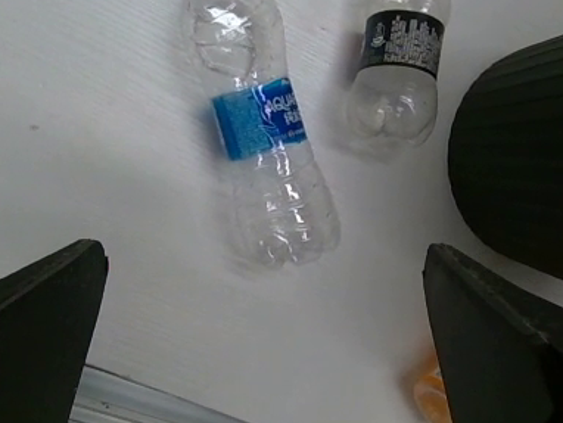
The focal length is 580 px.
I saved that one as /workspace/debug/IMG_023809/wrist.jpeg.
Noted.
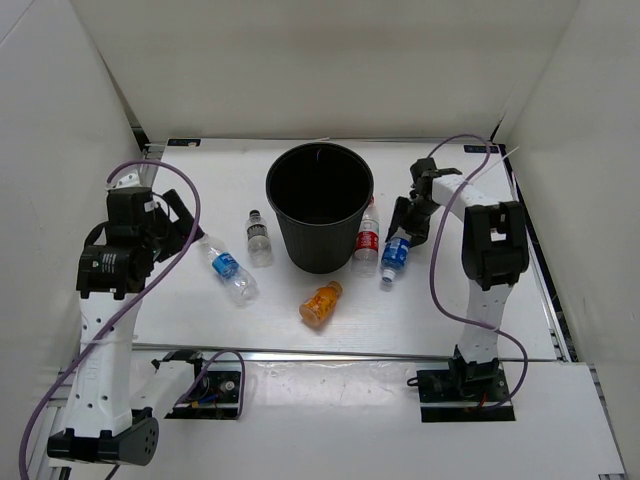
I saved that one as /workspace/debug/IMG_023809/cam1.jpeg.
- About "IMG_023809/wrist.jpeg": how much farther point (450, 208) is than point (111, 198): 0.074 m
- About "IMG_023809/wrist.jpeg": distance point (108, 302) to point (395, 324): 0.226 m
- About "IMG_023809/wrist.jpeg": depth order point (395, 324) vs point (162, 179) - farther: point (395, 324)
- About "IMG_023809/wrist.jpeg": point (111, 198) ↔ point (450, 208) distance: 0.268 m
